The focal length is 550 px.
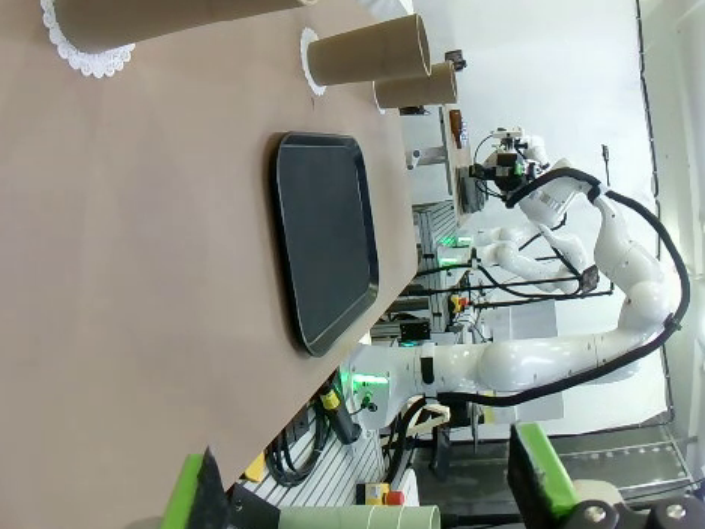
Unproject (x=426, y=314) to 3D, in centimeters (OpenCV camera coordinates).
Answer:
(37.2, 25.6, 273.9)

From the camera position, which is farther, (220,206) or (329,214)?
(329,214)

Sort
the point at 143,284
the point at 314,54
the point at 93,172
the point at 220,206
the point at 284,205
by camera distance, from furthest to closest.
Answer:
the point at 314,54
the point at 284,205
the point at 220,206
the point at 143,284
the point at 93,172

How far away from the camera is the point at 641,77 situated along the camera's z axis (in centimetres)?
328.8

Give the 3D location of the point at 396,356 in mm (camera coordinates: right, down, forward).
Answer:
(92, 197, 1149)

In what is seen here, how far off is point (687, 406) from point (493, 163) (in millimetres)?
3985

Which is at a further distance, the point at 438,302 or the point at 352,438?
the point at 438,302

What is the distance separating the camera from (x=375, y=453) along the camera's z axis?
51.44 inches

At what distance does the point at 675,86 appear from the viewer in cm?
353.6

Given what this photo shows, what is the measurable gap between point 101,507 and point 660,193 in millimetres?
4347

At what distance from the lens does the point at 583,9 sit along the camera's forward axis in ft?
10.673

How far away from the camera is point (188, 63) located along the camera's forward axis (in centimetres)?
42.8

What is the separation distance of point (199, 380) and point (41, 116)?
244 mm

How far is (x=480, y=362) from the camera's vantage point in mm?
1060

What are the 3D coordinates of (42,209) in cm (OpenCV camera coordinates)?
(-17.9, -3.0, 27.9)

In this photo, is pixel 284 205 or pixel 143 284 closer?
pixel 143 284

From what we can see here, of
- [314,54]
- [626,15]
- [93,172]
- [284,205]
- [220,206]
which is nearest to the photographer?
[93,172]

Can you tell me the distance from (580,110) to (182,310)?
142.61 inches

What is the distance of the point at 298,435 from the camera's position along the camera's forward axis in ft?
3.013

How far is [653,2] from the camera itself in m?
3.443

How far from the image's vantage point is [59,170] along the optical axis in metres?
0.291

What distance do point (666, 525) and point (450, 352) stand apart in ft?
3.388

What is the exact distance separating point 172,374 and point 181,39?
27.2 centimetres
